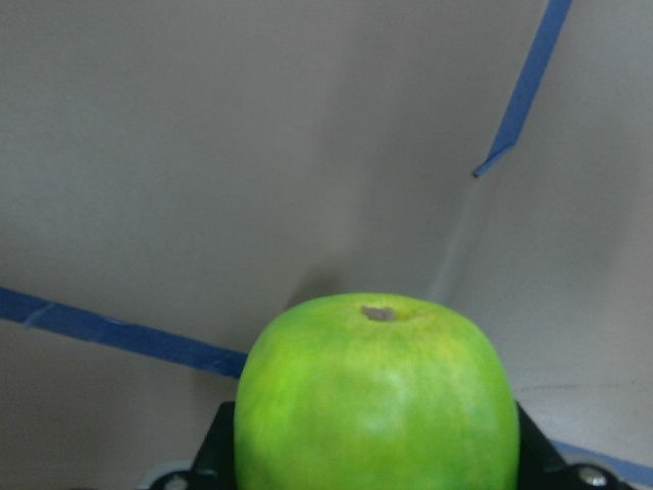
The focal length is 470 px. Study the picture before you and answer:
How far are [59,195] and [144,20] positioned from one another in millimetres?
63

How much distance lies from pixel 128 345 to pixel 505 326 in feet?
0.49

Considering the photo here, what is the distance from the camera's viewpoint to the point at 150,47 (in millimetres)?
154

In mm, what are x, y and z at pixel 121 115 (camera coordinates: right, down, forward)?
(-68, -43, 154)

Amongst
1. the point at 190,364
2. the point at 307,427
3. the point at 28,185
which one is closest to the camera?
the point at 307,427

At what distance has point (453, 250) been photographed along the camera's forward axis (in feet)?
0.63

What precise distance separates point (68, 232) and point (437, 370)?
0.12m

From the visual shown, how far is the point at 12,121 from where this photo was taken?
147mm

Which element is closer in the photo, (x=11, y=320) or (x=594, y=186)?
(x=11, y=320)

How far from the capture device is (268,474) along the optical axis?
12.3cm

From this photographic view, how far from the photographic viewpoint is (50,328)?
0.16 metres

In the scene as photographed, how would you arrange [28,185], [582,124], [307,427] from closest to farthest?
[307,427] < [28,185] < [582,124]

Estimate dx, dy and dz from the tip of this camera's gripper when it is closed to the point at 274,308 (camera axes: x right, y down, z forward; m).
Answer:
(-0.033, -0.034, 0.016)

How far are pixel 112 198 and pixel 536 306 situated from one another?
0.571ft

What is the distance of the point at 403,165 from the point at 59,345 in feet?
0.45

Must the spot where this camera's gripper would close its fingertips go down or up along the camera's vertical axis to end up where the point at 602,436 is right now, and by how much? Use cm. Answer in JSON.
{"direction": "down", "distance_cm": 3.3}

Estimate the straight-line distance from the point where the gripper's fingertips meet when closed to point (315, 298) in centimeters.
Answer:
4.6

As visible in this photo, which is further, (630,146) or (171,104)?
(630,146)

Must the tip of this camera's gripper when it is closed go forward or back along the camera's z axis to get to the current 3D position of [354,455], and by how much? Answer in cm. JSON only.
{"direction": "back", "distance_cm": 4.2}

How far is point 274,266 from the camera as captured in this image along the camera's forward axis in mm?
174

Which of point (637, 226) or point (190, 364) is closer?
point (190, 364)

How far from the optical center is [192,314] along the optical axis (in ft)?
0.55

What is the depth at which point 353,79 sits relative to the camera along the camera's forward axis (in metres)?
0.17

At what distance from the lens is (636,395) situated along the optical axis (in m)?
0.23

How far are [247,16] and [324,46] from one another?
0.03 meters

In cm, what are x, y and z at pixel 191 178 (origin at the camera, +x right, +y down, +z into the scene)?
(-4.7, -2.4, 16.2)

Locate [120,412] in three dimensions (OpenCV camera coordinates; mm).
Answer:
(-74, 59, 167)
